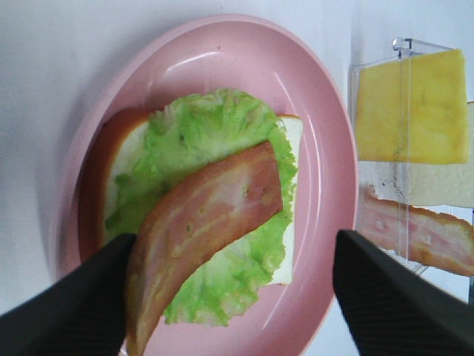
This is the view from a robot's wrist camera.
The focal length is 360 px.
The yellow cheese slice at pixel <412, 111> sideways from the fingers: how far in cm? 13.6 centimetres right
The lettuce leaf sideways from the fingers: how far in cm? 1.6 centimetres left
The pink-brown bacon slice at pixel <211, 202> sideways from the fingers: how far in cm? 0.9 centimetres left
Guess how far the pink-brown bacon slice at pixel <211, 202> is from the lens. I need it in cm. 14.3 centimetres
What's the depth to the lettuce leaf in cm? 16.7 centimetres
